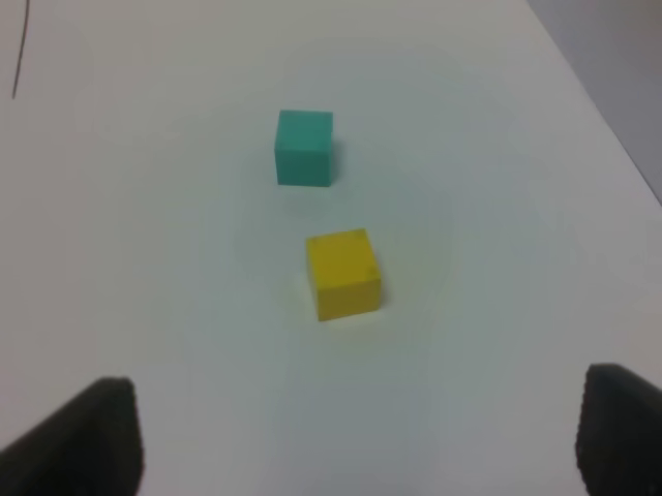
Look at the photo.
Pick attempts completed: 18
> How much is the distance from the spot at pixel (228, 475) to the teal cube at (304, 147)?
About 9.3 inches
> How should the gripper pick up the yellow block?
Line the fingers up with two opposite sides of the block and close them gently.
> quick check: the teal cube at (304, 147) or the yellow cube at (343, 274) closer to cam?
The yellow cube
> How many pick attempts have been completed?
18 pick attempts have been completed.
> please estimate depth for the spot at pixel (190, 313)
About 16.6 inches
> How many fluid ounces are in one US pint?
There are 16 US fluid ounces in one US pint.
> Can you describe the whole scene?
Two small blocks, one teal and one yellow, sit on a plain pale surface. Dark, blurry shapes that look like gripper fingers show at the lower left and lower right. There is a thin dark line at the top left and a greyer area beyond the surface's edge at the top right.
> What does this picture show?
It shows a teal block and a yellow block on a pale surface, with dark gripper fingers at the lower corners.
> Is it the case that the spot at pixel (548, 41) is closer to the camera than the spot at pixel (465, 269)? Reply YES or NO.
NO
